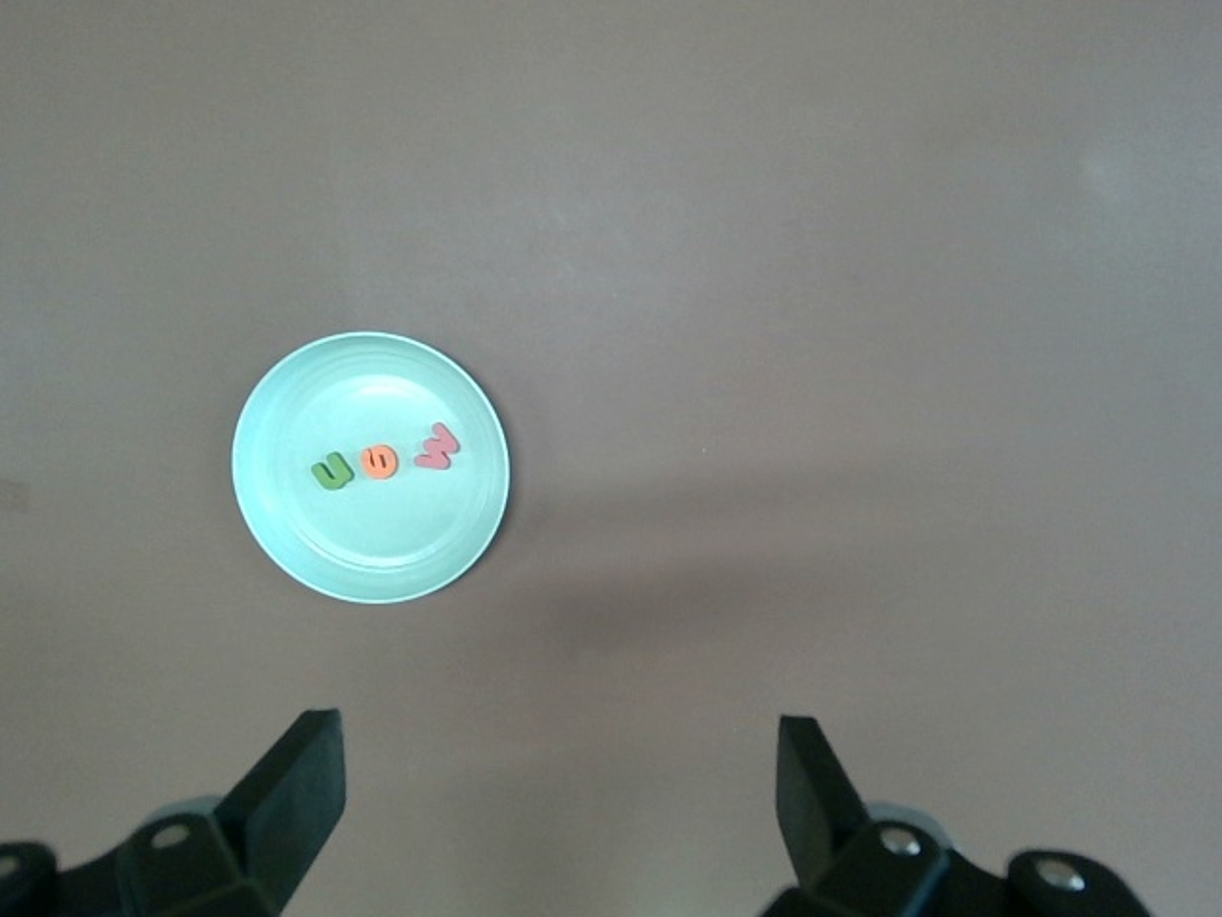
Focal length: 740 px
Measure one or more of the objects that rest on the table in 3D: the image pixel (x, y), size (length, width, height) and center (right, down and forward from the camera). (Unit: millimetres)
turquoise plate: [369, 467], [193, 192, 22], [-173, 8, 546] mm

